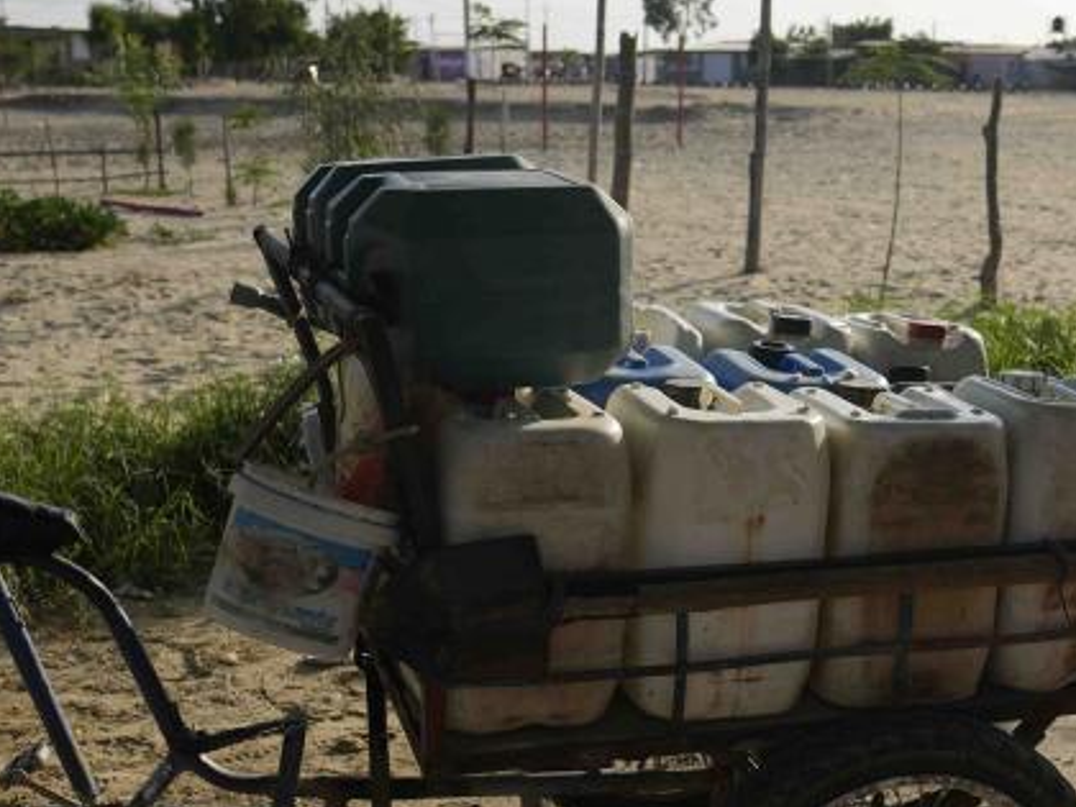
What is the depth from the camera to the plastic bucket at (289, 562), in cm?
265.0
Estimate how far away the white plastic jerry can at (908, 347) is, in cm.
394.7
